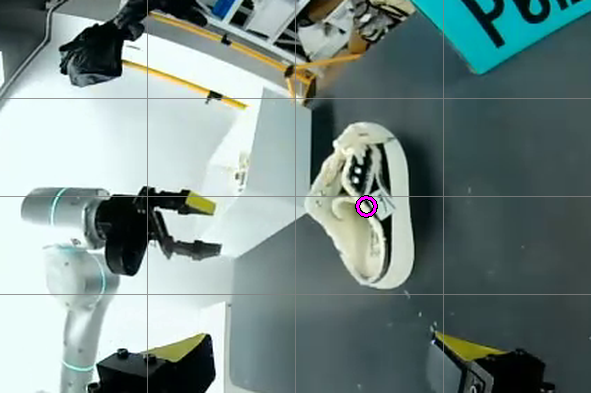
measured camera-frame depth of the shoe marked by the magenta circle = 13 inches.
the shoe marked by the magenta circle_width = 5 inches.
